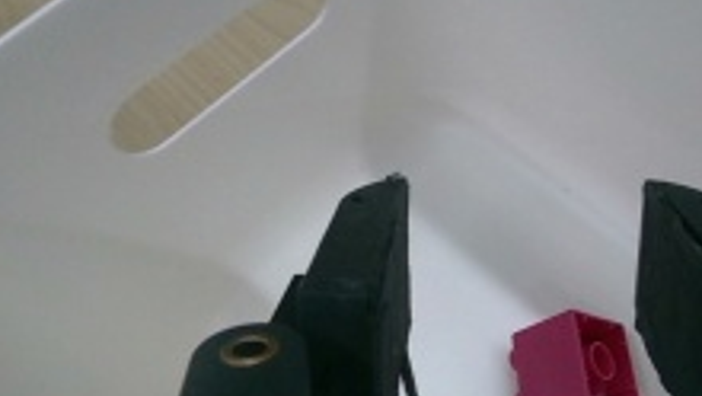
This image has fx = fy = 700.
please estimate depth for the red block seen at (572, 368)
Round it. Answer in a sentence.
From where the picture was taken, the red block seen at (572, 368) is about 0.22 meters away.

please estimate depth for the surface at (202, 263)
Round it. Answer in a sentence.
From where the picture was taken, the surface at (202, 263) is about 0.27 meters away.

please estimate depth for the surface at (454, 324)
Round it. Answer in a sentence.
From where the picture was taken, the surface at (454, 324) is about 0.27 meters away.

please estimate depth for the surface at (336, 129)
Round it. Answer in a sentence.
From where the picture was taken, the surface at (336, 129) is about 0.29 meters away.

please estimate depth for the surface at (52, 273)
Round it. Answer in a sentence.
From where the picture was taken, the surface at (52, 273) is about 0.21 meters away.

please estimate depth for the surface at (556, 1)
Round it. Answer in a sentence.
From where the picture was taken, the surface at (556, 1) is about 0.21 meters away.

